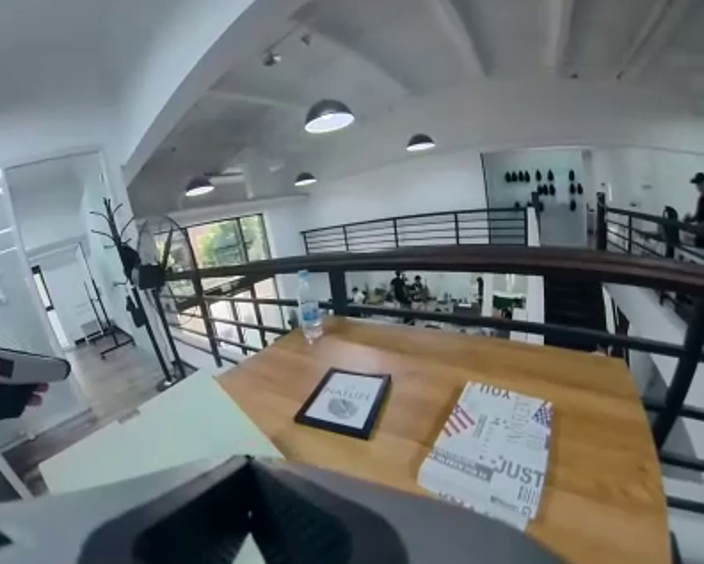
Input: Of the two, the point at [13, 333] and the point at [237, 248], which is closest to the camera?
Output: the point at [13, 333]
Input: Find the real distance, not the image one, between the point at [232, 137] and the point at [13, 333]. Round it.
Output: around 5.0m
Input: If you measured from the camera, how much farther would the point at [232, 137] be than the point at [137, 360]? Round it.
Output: around 2.3m
